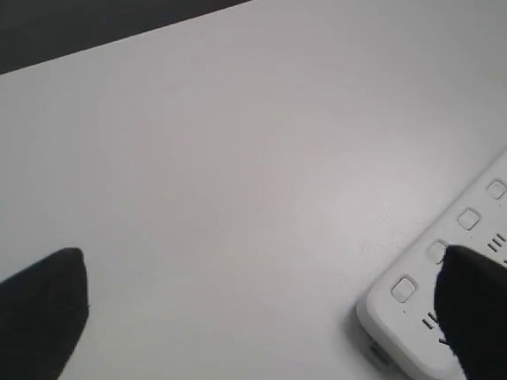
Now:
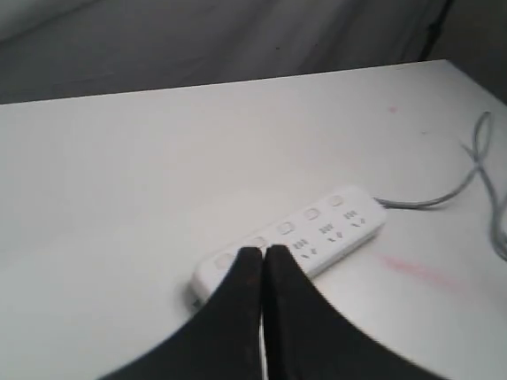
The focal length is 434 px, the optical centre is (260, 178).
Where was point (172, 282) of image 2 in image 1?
[327, 313]
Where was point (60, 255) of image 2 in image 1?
[176, 292]
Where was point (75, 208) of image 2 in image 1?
[176, 214]
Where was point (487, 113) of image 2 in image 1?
out of view
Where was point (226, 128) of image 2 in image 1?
[335, 56]
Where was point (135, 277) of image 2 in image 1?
[280, 312]
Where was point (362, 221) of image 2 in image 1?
out of view
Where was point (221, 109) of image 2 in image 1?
[321, 25]
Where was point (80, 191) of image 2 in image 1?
[175, 186]
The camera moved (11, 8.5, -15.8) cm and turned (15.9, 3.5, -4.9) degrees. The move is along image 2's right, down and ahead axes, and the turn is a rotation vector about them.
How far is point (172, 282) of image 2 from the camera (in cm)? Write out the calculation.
Match in image 1: (327, 313)
Lens distortion: small
Without the rotation = (327, 313) rotated by (-15.9, -3.5, 4.9) degrees = (289, 465)
Shift in y = 465 − 282 = 183 px
Pixels from centre = 465 − 178 = 287 px
Depth = (focal length × move down − pixels from centre × move ahead) / shift = (434 × 8.5 − 287 × (-15.8)) / 183 = (3689 − (-4534.6)) / 183 = 8223.6 / 183 = 44.9 cm
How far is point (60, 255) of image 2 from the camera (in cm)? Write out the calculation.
Match in image 1: (176, 292)
Lens distortion: small
Without the rotation = (176, 292) rotated by (-15.9, -3.5, 4.9) degrees = (119, 427)
Shift in y = 427 − 255 = 172 px
Pixels from centre = 427 − 178 = 249 px
Depth = (focal length × move down − pixels from centre × move ahead) / shift = (434 × 8.5 − 249 × (-15.8)) / 172 = (3689 − (-3934.2)) / 172 = 7623.2 / 172 = 44.3 cm
